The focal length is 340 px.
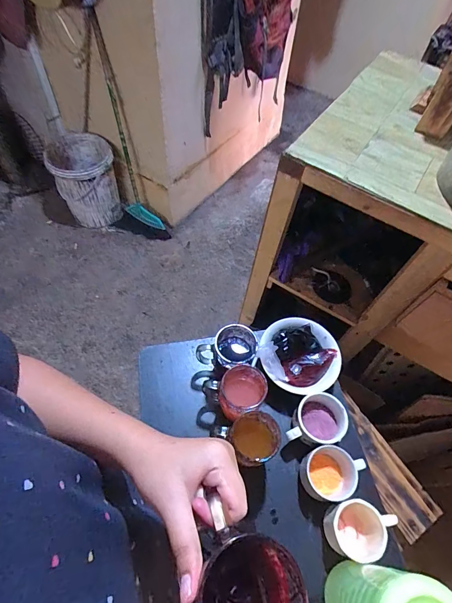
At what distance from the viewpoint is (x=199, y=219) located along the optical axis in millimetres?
1757

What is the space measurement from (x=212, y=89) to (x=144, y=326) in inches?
43.00

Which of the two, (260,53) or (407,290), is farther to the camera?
(260,53)

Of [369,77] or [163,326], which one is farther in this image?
[163,326]

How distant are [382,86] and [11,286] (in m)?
1.52

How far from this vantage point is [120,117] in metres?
1.28

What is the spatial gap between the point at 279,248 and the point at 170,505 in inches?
25.20

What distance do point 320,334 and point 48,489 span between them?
0.55m

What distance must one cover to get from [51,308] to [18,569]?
4.549 feet

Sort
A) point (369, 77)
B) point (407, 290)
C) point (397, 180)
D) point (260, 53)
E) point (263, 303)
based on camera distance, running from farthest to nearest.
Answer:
point (260, 53)
point (263, 303)
point (369, 77)
point (407, 290)
point (397, 180)

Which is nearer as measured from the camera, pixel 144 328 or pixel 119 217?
pixel 144 328

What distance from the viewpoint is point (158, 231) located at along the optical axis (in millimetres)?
1654

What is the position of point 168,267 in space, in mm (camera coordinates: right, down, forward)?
(-277, -166, 1619)

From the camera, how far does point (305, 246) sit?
0.80 m

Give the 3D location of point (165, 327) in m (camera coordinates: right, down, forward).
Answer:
(-0.260, 0.112, 1.435)

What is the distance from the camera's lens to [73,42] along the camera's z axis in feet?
3.40

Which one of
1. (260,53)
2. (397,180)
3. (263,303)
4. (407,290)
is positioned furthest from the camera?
(260,53)

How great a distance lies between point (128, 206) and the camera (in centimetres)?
160.0

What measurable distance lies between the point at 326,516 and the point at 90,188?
56.99 inches

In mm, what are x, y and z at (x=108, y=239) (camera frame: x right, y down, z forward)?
(-573, -302, 1637)

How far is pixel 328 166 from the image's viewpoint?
572 millimetres

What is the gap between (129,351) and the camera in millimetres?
1384

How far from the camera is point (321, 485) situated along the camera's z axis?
0.57 metres
